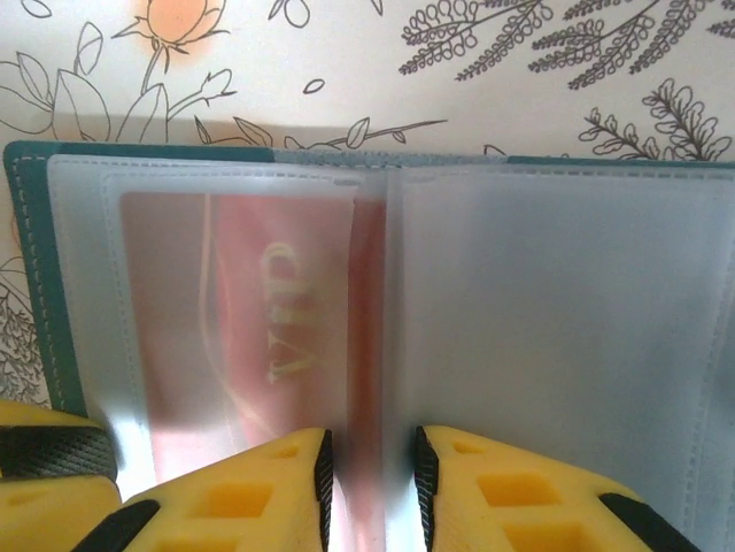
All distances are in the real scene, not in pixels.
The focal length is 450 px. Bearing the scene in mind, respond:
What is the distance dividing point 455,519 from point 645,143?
0.07 metres

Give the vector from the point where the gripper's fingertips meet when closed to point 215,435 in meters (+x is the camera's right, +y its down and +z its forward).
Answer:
(-0.035, -0.001, 0.004)

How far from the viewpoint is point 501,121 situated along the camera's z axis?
0.08m

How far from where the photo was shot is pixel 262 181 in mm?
82

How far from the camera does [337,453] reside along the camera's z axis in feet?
0.30

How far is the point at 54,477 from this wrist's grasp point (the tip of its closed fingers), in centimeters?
6.8

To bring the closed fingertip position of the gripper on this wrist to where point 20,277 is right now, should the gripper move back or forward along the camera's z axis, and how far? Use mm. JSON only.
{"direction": "forward", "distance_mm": 18}

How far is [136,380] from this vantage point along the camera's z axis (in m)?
0.10

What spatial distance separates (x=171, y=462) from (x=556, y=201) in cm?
9.8

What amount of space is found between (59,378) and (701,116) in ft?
0.46

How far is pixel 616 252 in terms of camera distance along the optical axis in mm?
75

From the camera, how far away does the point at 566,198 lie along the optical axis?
0.245ft

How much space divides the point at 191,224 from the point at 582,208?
71 millimetres

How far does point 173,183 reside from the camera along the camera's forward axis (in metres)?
0.09

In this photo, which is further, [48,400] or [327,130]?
[48,400]

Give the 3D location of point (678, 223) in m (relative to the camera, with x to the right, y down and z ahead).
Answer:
(0.051, -0.009, 0.074)

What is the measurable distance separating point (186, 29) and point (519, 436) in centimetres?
10.3

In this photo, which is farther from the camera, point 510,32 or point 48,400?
point 48,400

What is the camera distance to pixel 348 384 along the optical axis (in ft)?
0.29

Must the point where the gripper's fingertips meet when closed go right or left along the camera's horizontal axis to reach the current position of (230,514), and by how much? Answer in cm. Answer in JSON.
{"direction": "left", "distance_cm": 2.3}

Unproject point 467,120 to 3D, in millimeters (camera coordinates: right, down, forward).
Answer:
(17, -28, 80)

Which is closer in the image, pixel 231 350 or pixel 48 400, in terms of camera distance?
pixel 231 350

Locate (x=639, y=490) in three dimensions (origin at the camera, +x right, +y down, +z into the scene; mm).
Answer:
(52, 41, 85)

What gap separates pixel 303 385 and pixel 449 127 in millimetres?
57

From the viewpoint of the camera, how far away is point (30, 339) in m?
0.12
